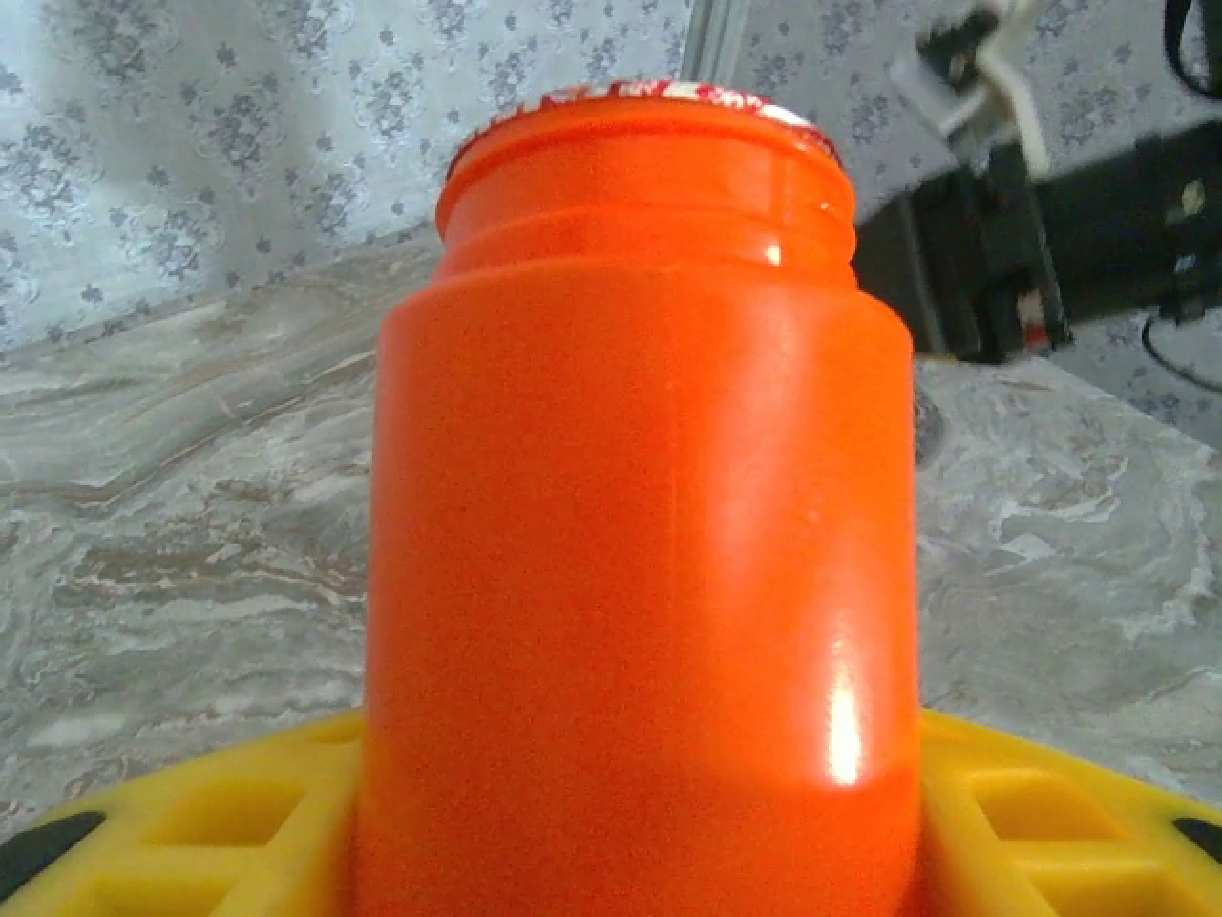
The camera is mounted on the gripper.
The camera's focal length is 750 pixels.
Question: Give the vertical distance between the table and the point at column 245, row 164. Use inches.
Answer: ~3.0 inches

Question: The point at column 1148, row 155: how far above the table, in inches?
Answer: ~9.9 inches

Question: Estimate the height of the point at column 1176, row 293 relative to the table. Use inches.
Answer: ~8.6 inches

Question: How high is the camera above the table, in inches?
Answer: ~12.6 inches

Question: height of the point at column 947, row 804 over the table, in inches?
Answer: ~10.3 inches

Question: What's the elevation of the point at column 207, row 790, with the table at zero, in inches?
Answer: ~9.8 inches

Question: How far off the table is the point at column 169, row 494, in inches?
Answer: ~0.0 inches

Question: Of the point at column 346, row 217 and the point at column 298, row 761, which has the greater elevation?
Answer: the point at column 298, row 761

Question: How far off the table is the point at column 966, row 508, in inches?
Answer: ~0.0 inches

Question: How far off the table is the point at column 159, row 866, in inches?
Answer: ~10.1 inches

